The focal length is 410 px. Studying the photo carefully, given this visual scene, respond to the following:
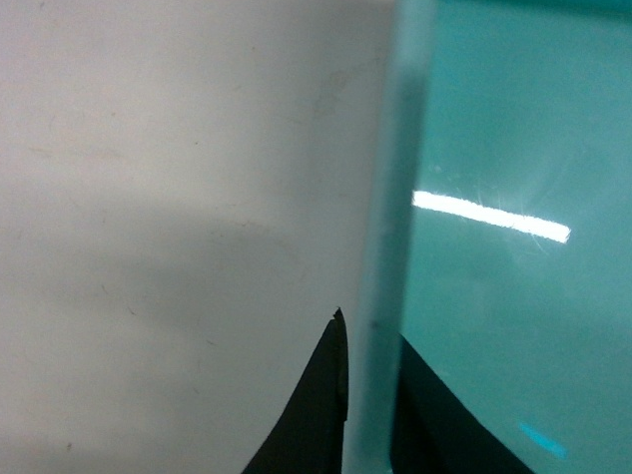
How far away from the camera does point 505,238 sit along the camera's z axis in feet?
0.45

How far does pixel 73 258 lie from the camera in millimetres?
153

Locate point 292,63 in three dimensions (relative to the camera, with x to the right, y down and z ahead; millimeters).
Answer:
(-9, -67, 159)

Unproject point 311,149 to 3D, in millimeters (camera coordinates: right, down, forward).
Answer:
(-2, -33, 154)

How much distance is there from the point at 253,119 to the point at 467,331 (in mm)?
110

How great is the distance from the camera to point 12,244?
0.502ft

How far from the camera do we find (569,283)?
0.458ft

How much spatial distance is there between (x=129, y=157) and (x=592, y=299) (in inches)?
6.96

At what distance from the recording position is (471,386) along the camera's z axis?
0.13m

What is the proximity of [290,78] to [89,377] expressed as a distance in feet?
0.44

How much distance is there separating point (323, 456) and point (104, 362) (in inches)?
4.61

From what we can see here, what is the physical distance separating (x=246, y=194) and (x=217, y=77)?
4.8 centimetres

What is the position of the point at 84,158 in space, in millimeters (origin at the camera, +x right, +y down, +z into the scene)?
(-87, -30, 155)

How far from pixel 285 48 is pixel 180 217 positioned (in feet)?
0.25

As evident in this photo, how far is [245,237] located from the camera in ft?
0.50

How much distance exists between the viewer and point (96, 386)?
148 millimetres

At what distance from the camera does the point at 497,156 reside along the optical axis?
0.463ft

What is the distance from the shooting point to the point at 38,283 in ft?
0.44
